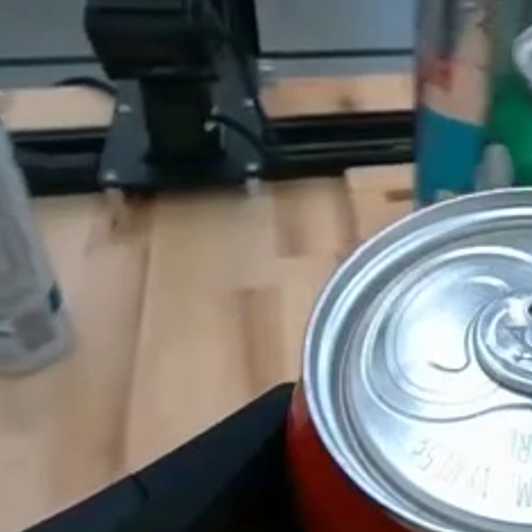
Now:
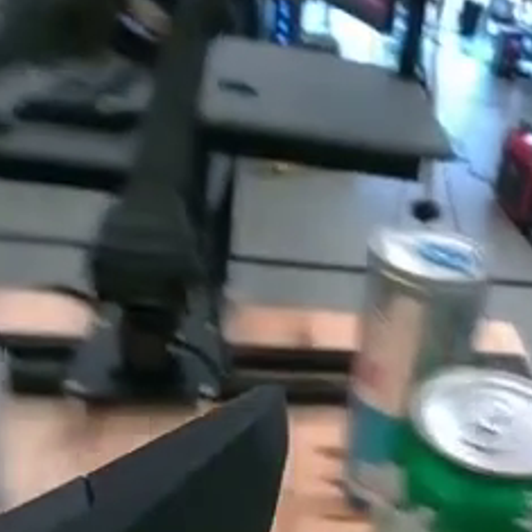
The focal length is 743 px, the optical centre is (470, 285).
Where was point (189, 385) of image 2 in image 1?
[232, 163]
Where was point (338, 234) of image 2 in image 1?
[366, 13]
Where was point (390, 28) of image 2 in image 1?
out of view
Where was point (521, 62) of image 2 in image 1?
out of view
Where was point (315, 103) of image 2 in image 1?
out of view
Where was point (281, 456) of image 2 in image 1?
on the gripper
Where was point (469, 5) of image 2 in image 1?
out of view
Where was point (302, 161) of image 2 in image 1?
out of view
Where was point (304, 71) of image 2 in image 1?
out of view
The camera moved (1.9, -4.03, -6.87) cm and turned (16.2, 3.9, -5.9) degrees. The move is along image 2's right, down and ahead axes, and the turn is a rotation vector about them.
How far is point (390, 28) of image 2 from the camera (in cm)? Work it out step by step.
In image 1: out of view, so can't triangulate
Depth by eye: about 98.6 cm
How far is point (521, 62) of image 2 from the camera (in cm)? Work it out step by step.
In image 1: out of view, so can't triangulate
Depth by eye: about 495.0 cm
